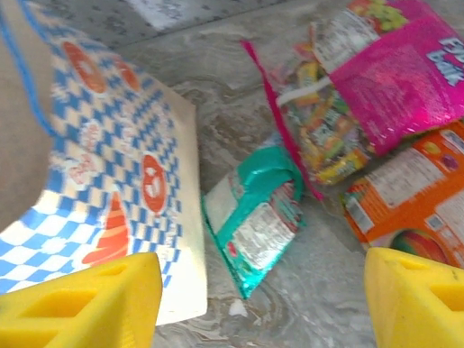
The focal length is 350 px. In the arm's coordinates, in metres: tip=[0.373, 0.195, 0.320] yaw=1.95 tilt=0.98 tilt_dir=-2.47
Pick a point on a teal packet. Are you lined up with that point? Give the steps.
Teal packet: at (253, 224)
Where the gripper would land if it went straight down: (385, 301)
Error right in the image ≈ -0.114 m
Error up in the image ≈ 0.076 m
Image right, in the arm's axes = (cos(yaw), sin(yaw)) = (cos(1.95), sin(1.95)) = (-0.370, 0.929)
Image up, in the arm's axes = (-sin(yaw), cos(yaw)) = (-0.929, -0.370)
Move = error right * image right + error up * image up = -0.114 * (-0.370, 0.929) + 0.076 * (-0.929, -0.370) = (-0.028, -0.134) m
Target = tip + move = (0.373, 0.195) + (-0.028, -0.134) = (0.345, 0.061) m
Distance to move = sqrt((-0.028)^2 + (-0.134)^2) = 0.137 m
Lined up (within 0.02 m)? 0.137 >= 0.02, so no
